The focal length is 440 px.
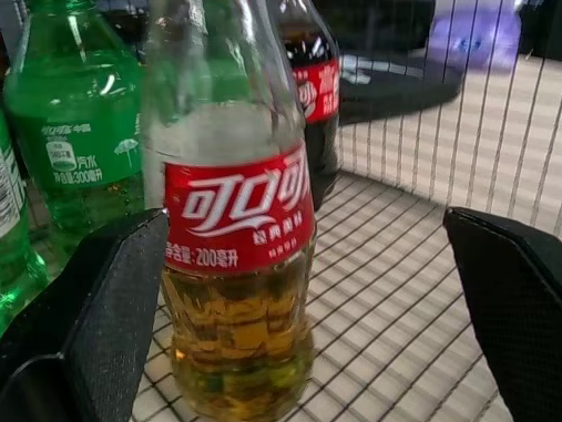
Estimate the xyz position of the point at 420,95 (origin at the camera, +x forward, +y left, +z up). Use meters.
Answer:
(0.446, -0.143, 0.119)

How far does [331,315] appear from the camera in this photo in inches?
8.53

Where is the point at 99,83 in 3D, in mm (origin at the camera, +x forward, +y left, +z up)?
(172, 73, 52)

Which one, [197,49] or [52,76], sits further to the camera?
[52,76]

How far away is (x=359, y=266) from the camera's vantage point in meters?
0.248

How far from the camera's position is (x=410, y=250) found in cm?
25.9

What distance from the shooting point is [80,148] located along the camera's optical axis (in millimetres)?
172

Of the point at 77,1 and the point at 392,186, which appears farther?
the point at 392,186

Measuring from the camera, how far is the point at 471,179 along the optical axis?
32.6 centimetres

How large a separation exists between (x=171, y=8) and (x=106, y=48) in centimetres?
8.4

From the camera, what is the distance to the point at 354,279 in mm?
239

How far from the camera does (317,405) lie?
0.175 metres

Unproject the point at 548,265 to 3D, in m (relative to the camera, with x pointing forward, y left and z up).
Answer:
(0.070, -0.042, -0.009)

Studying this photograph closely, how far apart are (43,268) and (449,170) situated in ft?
0.940

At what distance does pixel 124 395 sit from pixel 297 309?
0.268ft

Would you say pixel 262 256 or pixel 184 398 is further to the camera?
pixel 184 398

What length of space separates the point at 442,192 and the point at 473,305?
0.792 ft

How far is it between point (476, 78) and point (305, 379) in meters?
0.543

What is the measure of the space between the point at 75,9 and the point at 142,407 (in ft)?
0.527

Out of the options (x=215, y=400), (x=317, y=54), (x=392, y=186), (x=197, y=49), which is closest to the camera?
(x=197, y=49)

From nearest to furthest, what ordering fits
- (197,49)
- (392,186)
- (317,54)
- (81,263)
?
(81,263)
(197,49)
(317,54)
(392,186)

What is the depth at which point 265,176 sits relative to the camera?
120 mm

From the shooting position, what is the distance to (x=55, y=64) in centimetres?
16.6
